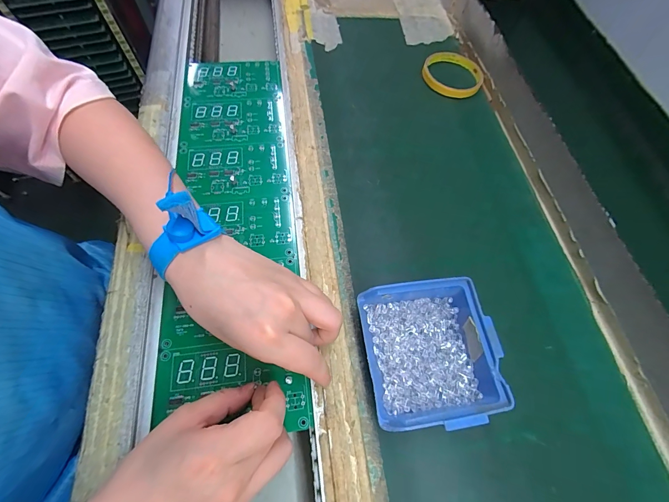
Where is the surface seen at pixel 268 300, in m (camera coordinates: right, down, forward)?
(-0.043, 0.032, 0.203)

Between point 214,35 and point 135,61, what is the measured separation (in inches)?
11.16

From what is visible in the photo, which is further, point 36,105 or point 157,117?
point 157,117

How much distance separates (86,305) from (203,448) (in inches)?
8.13

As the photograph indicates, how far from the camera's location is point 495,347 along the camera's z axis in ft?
0.769

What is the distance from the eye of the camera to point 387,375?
0.822 ft

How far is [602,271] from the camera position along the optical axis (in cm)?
29.5

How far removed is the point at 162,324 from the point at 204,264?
113mm

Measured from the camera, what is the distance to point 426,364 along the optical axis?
0.262m

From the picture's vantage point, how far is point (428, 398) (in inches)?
9.70

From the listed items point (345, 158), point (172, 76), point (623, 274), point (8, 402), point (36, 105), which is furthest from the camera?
point (172, 76)

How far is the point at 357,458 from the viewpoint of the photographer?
23.9cm

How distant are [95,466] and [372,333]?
22.6cm

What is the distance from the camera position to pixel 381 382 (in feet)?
0.805

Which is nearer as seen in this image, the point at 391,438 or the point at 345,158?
the point at 391,438

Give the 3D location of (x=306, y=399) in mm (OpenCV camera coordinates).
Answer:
(-23, 125, 263)

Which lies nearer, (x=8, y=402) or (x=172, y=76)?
(x=8, y=402)

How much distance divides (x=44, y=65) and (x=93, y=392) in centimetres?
25.4

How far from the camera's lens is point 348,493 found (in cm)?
22.9

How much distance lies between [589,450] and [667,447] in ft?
0.212

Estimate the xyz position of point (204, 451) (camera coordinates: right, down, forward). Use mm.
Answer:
(-74, 114, 177)

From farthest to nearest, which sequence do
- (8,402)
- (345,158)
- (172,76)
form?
(172,76)
(345,158)
(8,402)

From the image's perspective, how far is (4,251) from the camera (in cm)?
20.9
